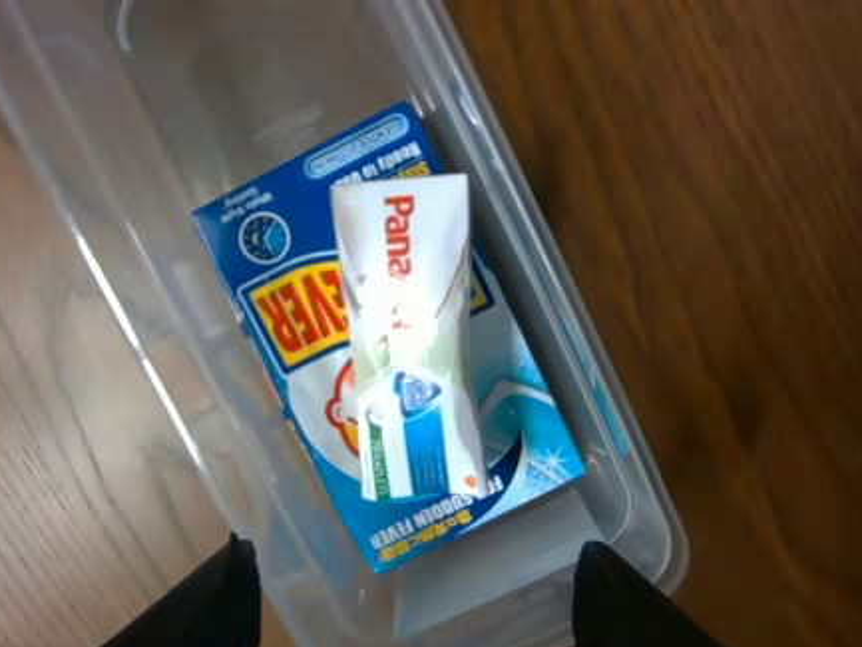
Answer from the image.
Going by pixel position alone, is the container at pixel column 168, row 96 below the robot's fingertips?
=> no
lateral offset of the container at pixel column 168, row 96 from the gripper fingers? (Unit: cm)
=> 11.3 centimeters left
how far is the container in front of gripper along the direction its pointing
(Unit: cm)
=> approximately 23.9 centimeters
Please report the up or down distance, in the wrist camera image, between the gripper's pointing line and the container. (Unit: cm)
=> 5.7 centimeters up
